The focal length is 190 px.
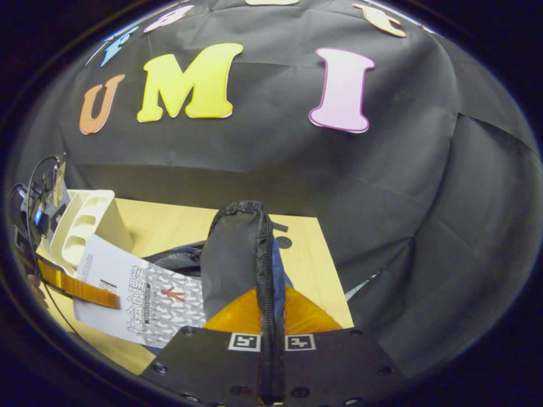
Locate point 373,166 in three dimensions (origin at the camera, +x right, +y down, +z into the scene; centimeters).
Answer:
(31.2, -13.7, 50.6)

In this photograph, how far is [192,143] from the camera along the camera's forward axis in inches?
20.11

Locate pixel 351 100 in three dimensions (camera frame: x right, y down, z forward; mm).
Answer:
(207, -313, 388)

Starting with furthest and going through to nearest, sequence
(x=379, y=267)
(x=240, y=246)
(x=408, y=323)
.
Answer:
(x=379, y=267), (x=408, y=323), (x=240, y=246)

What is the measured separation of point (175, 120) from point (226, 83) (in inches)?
7.89

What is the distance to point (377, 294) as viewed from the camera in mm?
676

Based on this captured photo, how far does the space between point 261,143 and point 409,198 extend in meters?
0.538

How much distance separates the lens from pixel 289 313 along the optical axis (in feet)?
0.295

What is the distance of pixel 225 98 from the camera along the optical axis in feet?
1.426

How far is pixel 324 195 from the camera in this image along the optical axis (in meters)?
0.601

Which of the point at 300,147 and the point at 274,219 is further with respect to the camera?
the point at 274,219

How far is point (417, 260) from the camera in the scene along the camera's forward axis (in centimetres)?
52.9

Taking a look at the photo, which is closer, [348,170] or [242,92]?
[242,92]

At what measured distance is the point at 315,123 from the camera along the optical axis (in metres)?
0.442

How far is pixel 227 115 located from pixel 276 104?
5.44 inches

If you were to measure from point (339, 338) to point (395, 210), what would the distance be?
651mm

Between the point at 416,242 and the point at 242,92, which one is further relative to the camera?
the point at 416,242

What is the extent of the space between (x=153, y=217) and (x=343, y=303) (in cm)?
68.2

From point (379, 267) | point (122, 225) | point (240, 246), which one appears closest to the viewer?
point (240, 246)

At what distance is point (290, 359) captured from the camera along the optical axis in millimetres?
45

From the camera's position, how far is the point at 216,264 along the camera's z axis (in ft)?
0.508

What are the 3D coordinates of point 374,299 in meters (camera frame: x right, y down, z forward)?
(0.503, 0.506, 0.681)

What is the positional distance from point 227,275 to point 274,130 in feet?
1.467
